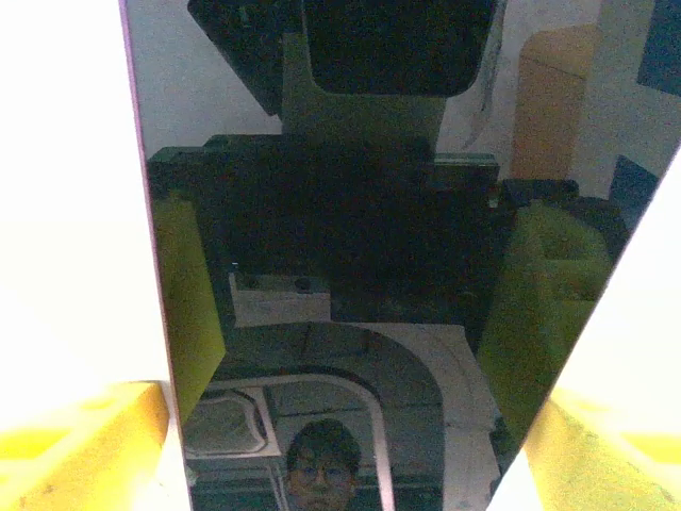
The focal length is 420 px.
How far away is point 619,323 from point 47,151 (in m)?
0.099

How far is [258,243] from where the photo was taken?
73mm

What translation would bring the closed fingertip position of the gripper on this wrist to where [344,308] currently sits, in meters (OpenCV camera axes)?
(0.000, -0.024, -0.014)

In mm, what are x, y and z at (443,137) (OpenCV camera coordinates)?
(16, -18, 64)

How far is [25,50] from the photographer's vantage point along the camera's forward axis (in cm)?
5.7

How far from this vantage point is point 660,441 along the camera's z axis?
0.232 feet

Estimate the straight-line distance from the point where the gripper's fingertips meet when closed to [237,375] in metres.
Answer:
0.025

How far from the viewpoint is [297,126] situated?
0.206 feet

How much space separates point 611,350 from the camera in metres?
0.075

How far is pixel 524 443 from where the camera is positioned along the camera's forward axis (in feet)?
0.299

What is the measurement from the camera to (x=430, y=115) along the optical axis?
63 mm

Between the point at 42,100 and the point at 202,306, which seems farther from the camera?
the point at 202,306

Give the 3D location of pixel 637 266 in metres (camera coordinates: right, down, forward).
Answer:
(0.050, 0.002, 0.070)

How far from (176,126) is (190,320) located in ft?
0.123

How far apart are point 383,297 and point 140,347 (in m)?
0.048

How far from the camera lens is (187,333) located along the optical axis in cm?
8.3

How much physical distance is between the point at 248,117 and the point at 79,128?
2.5 centimetres

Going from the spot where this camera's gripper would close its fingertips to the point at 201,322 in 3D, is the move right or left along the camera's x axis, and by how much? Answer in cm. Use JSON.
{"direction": "left", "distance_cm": 2.8}

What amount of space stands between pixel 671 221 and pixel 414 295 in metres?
0.042

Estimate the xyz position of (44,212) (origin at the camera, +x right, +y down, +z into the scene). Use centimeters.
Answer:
(-4.9, -0.7, 6.8)

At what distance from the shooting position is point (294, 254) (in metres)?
0.074

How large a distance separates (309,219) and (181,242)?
2.3 cm

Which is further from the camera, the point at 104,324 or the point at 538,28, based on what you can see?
the point at 104,324
